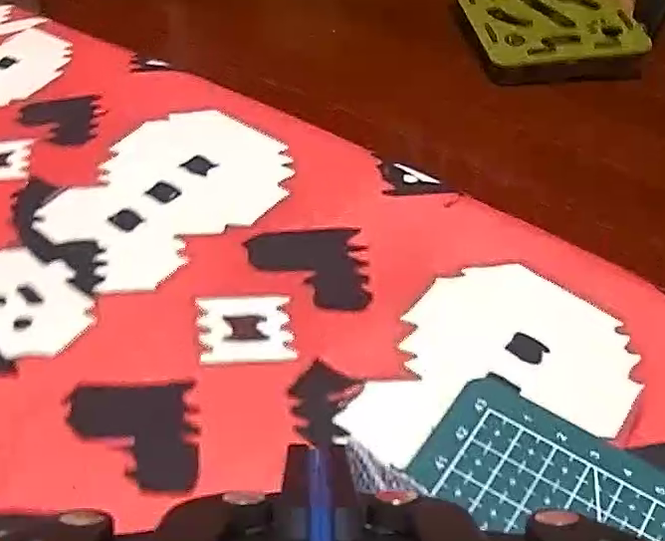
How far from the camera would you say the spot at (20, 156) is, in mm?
It's about 265 millimetres away.
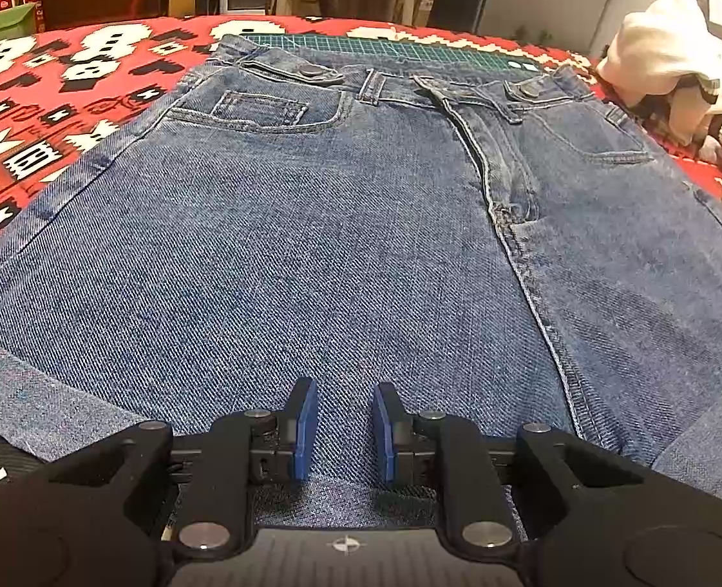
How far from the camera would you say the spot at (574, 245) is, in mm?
It's about 237 millimetres away.
